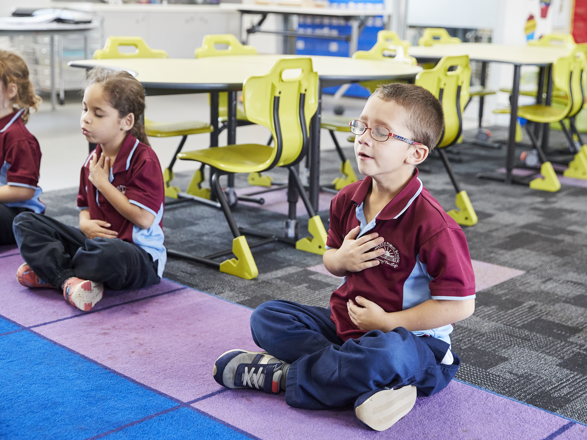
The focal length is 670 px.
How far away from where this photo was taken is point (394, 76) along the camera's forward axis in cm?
265

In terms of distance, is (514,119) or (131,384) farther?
(514,119)

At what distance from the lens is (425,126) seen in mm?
1338

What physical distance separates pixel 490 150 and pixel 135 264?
3.45 metres

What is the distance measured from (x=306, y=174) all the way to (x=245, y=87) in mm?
1263

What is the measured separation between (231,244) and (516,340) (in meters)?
1.17

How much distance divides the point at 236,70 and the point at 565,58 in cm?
195

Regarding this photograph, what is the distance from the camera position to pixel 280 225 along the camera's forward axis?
113 inches

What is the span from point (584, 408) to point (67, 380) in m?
1.14

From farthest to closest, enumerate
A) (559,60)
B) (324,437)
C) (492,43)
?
(492,43), (559,60), (324,437)

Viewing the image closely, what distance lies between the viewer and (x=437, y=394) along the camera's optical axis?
1500 mm

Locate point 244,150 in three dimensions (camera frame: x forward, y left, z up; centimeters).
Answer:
(253, 18, 26)

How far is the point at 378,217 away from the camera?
136 centimetres

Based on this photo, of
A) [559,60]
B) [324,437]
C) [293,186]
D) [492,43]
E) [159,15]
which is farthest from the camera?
[159,15]

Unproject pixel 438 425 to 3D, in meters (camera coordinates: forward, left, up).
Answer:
(1.37, -0.30, -0.42)

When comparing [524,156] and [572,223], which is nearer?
[572,223]

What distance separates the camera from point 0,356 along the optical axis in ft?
5.24

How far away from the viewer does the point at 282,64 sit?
2.28 meters

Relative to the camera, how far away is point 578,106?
3839 mm

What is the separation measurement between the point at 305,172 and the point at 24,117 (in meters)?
1.48

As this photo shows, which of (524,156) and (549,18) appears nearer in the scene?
(524,156)

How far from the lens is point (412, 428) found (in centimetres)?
135

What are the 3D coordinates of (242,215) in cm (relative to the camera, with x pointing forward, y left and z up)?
(301, 23, 2)
